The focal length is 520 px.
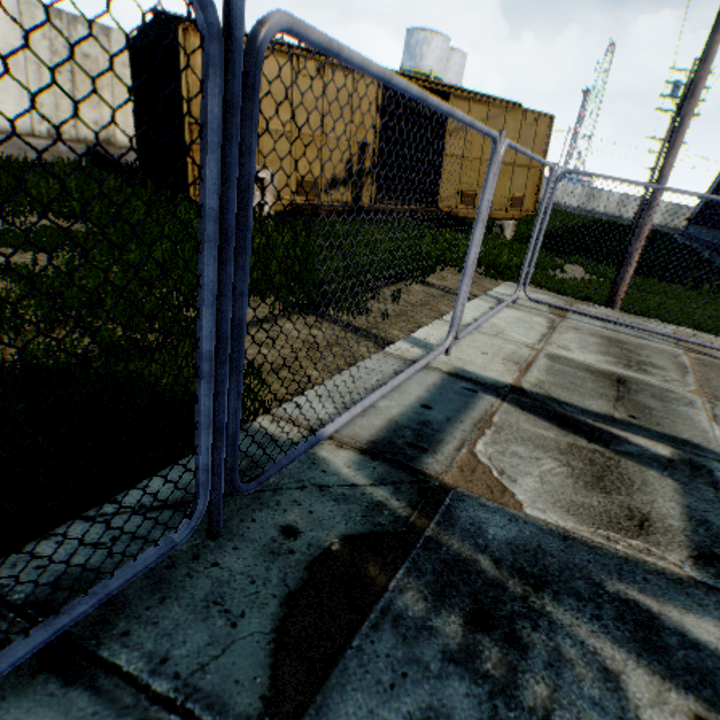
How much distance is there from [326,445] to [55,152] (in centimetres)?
1538

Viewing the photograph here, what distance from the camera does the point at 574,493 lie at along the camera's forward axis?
338 centimetres

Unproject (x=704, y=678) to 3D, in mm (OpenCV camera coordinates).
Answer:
(1545, 1429, 2063)

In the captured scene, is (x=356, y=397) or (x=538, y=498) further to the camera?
(x=356, y=397)

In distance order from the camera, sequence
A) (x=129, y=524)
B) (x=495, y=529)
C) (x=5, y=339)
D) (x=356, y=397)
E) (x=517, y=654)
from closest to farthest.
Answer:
(x=517, y=654) < (x=129, y=524) < (x=495, y=529) < (x=356, y=397) < (x=5, y=339)

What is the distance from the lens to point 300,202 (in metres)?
13.7

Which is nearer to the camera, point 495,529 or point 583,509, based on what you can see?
point 495,529

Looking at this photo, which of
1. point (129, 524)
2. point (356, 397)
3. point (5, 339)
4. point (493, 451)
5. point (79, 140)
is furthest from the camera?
point (79, 140)

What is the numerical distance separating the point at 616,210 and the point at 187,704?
81.0 m

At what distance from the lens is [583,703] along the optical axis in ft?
6.18

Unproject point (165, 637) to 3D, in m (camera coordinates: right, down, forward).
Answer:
(-0.76, 1.09, 1.94)

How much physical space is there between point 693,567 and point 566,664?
1.31 metres

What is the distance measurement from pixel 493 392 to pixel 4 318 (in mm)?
4498

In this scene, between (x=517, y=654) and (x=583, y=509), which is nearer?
(x=517, y=654)

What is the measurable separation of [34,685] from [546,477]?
10.0ft

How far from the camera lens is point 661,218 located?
68.9 metres

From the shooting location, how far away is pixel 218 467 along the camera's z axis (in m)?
2.34

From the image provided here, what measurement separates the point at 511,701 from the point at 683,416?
14.3 feet

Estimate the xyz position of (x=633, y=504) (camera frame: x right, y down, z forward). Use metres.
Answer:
(1.90, 1.01, 3.36)

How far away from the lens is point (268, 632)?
2.02 m

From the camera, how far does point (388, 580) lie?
2381 mm

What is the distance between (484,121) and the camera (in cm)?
1671

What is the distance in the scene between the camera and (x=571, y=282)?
11.8 meters
